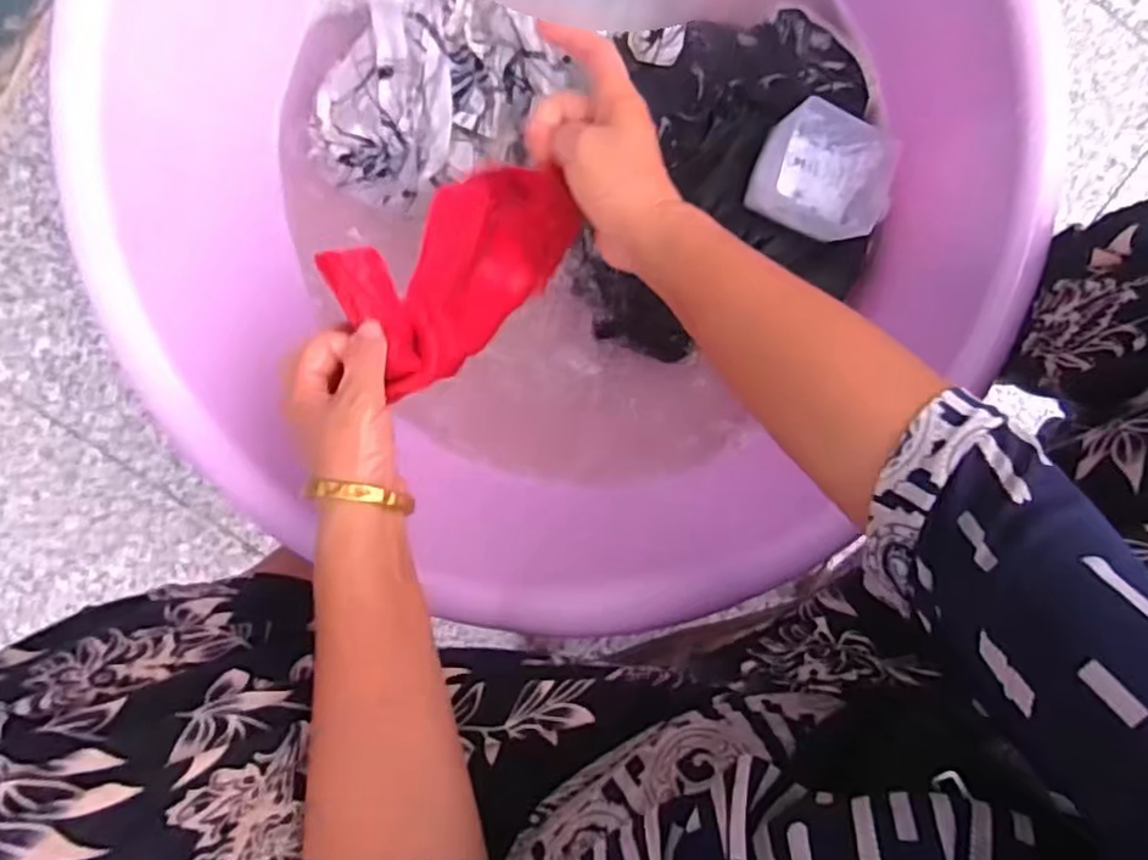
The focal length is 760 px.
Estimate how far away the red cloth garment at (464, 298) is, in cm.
45.9
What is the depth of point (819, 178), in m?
0.521
